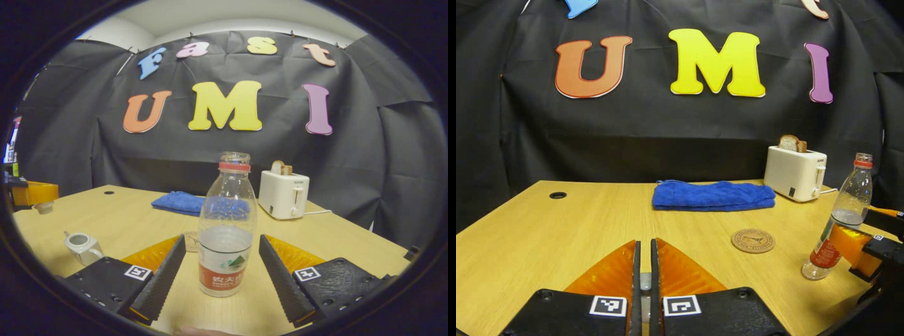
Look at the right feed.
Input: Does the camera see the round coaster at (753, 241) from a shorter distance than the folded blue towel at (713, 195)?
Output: yep
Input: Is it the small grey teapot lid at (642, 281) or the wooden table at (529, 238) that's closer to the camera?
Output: the small grey teapot lid
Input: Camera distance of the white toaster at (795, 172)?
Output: 0.55 m
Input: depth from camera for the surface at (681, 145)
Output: 0.70 m
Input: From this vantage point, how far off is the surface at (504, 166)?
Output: 0.60 m
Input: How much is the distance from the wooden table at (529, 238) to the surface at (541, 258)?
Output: 0.08 m
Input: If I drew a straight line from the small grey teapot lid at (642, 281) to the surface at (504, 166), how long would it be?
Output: 0.86 m
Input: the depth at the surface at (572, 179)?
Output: 0.69 m
